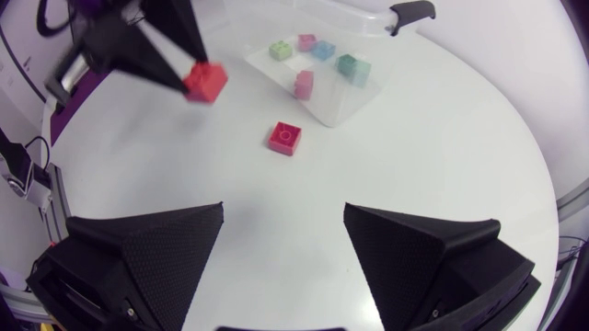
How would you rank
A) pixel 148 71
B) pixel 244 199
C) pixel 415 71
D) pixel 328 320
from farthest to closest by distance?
1. pixel 415 71
2. pixel 244 199
3. pixel 328 320
4. pixel 148 71

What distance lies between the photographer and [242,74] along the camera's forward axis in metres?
0.35

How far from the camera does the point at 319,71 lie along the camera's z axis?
201mm

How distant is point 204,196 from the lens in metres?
0.25

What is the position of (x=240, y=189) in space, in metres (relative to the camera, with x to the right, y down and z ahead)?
(-0.055, 0.042, 0.248)

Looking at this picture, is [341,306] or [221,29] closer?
[341,306]

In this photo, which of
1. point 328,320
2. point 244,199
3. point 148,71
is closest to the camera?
point 148,71

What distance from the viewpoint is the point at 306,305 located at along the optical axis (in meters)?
0.18

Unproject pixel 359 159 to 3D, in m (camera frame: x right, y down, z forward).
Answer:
(0.095, 0.006, 0.260)

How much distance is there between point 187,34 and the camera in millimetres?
136

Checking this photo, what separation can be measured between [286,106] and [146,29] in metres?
0.67

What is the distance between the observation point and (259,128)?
289 millimetres

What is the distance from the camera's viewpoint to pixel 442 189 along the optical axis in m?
0.23

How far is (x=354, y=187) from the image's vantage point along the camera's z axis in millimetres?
244

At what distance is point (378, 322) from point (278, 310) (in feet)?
0.38

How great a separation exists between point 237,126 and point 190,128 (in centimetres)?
7.7

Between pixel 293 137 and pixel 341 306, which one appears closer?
pixel 341 306

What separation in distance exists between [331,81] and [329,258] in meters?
0.19

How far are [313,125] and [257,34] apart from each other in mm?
148

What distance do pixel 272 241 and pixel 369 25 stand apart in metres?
0.22

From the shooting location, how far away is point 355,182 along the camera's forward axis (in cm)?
24.6

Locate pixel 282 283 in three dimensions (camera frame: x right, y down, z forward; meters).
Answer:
(-0.003, 0.139, 0.196)
